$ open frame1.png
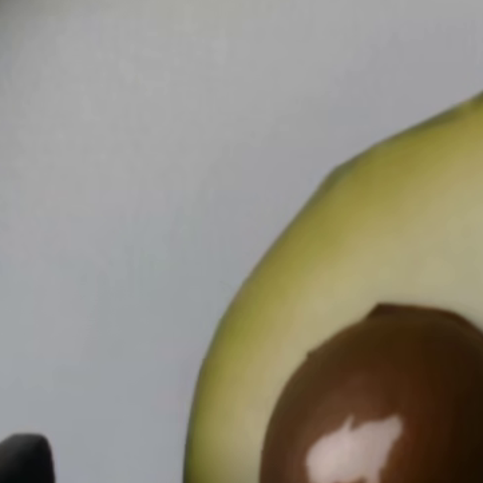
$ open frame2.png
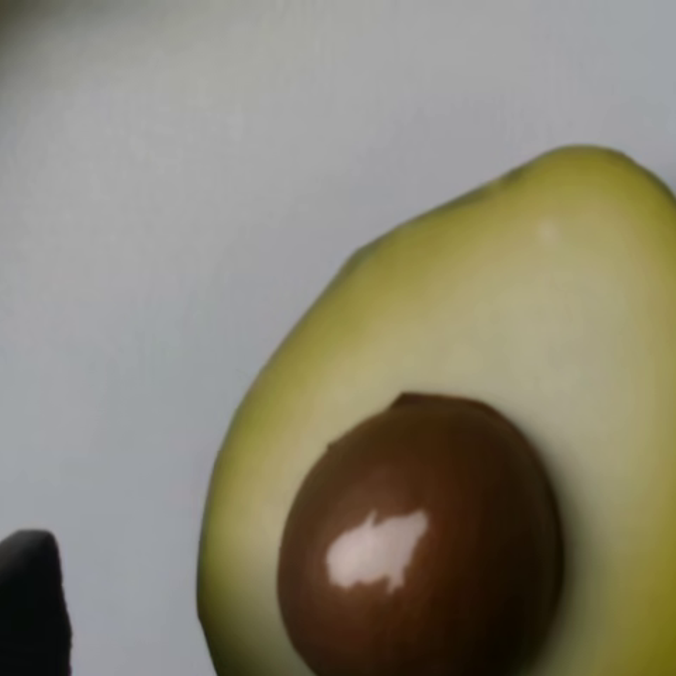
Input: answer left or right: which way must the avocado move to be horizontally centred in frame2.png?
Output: left
